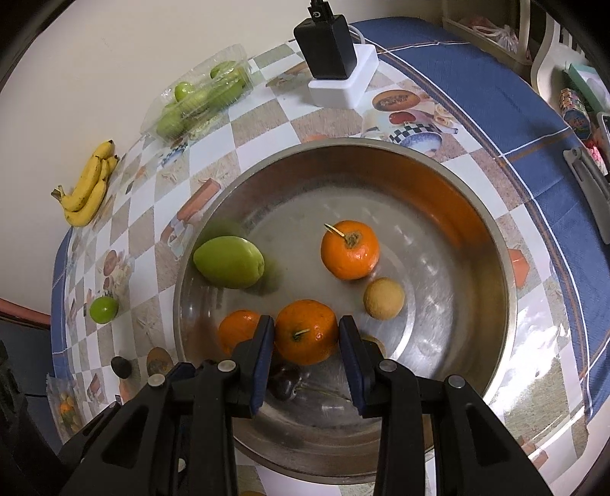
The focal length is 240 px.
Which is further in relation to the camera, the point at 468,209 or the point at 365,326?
the point at 365,326

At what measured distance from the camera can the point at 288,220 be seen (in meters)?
0.18

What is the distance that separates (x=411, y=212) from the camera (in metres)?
0.15

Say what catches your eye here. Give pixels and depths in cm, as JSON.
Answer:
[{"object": "big metal bowl", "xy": [476, 213], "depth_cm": 11.1}, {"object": "orange", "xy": [307, 332], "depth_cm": 11.6}, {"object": "large green fruit", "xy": [228, 261], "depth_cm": 15.4}]

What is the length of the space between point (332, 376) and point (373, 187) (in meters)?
0.14

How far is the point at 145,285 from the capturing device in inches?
9.06

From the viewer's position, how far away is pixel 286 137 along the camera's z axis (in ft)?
0.70

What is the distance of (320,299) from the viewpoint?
16.3cm

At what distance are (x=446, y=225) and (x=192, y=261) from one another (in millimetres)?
191

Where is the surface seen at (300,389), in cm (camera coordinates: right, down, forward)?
(-0.3, 9.0, 15.0)

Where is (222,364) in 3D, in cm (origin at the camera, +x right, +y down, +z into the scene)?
(-3.1, 3.9, 7.9)

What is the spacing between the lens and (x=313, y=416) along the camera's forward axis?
141 millimetres

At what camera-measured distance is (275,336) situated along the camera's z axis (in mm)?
124

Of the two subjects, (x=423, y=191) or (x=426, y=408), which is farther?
(x=423, y=191)

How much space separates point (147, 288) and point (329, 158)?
0.24 meters

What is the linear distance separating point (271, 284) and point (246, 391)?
4.33 inches

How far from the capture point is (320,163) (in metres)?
0.17

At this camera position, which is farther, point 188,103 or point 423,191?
point 188,103
